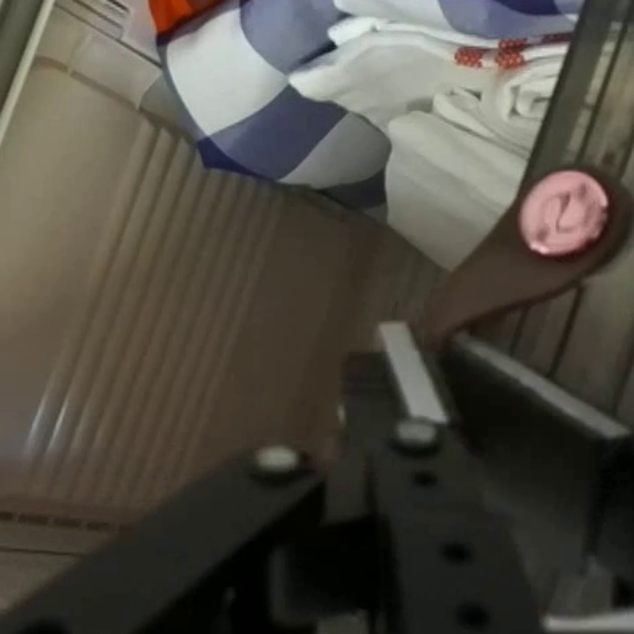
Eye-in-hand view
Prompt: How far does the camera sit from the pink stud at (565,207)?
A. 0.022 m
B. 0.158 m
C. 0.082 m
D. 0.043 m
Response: B. 0.158 m

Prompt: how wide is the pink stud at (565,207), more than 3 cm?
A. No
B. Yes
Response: A. No

